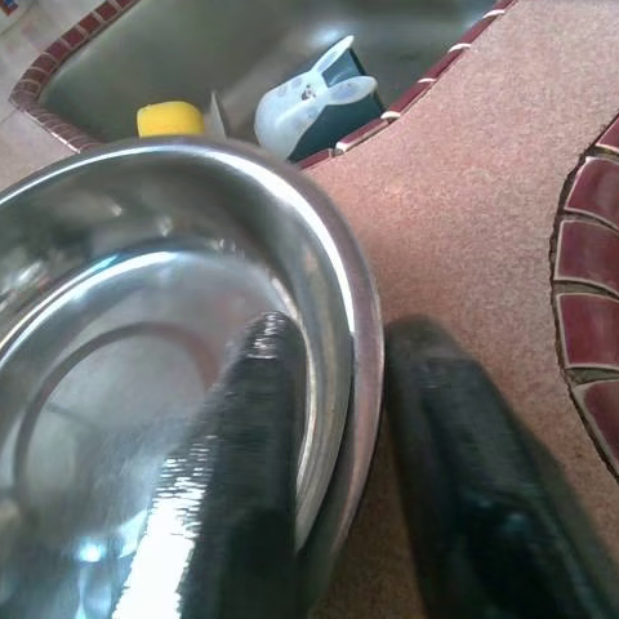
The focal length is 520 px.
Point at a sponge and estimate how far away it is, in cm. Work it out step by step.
Position in the image: (170, 116)
Opposite edges: (137, 119), (202, 116)
Apparent span = √((202 − 137)² + (119 − 116)²) = 65 px
True span ≈ 5.0 cm
Distance from the camera = focal length × true span ÷ apparent span = 520 × 5.0 ÷ 65 = 40.0 cm
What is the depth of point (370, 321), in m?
0.10
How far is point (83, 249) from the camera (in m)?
0.17
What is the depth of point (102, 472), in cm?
13.6
